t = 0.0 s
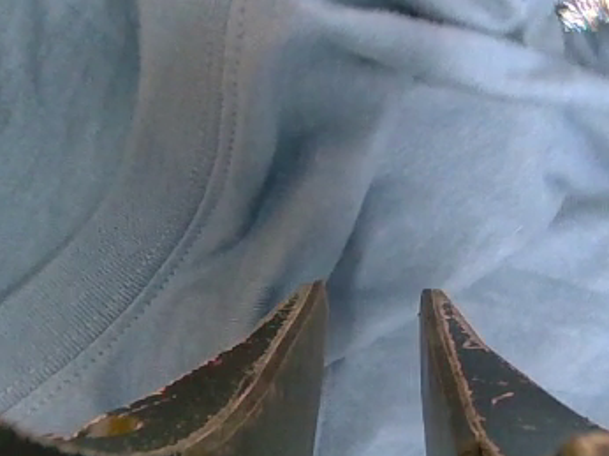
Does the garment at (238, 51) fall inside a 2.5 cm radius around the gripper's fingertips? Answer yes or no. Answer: no
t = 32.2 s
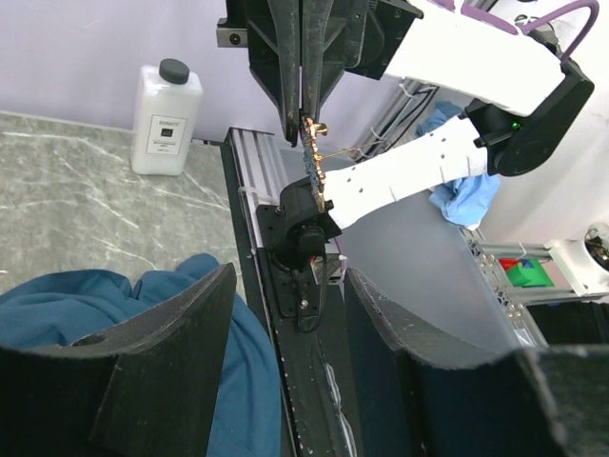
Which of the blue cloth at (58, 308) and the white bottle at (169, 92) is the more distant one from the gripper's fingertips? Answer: the white bottle
